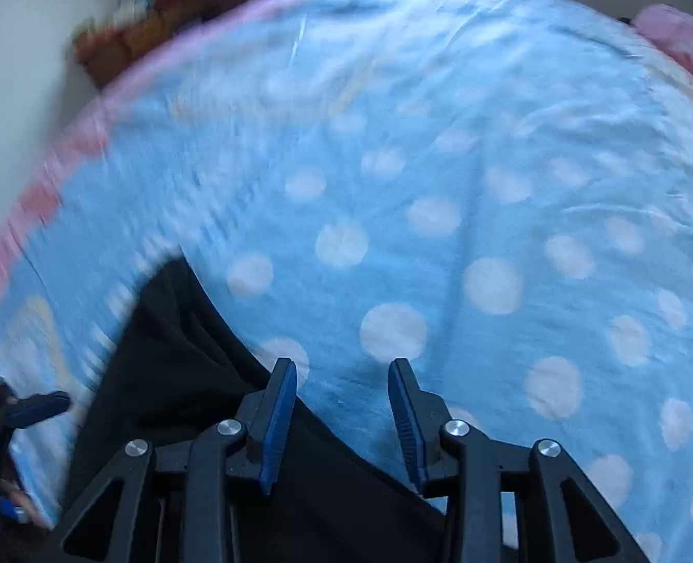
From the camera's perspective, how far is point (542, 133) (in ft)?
0.648

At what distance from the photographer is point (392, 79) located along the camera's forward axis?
0.271 m

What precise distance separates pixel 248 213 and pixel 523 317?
18.5 cm

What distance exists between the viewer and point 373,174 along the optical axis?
0.684 feet

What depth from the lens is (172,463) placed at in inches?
2.40

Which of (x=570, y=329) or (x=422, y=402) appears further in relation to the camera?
(x=570, y=329)

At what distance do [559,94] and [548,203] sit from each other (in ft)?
0.558

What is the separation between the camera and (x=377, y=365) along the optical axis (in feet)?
0.473

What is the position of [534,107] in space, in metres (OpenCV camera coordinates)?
(0.169, -0.156, 0.215)

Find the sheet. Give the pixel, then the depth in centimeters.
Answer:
(440, 188), 19.1 centimeters

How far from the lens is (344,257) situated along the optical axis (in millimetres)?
179

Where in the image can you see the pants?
(171, 368)

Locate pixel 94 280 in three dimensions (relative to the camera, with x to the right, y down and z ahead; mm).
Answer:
(-222, -1, 215)

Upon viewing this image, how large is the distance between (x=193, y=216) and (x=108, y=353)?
123 mm

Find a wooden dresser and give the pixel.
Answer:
(156,28)

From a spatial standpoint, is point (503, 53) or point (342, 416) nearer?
point (342, 416)

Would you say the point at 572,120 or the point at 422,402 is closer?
the point at 422,402

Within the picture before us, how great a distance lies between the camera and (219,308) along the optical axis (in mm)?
176

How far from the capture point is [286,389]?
10.0cm

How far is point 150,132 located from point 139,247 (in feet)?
0.742
